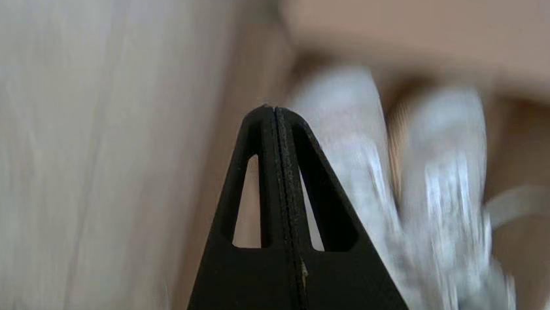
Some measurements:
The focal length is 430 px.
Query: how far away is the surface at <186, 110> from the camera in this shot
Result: ~33.6 centimetres
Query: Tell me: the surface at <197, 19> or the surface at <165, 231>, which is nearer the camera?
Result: the surface at <197, 19>
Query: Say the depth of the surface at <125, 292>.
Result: ~38.0 centimetres
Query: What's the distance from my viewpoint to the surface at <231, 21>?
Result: ~31.8 centimetres
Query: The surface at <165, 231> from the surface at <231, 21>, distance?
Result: ~19.1 centimetres
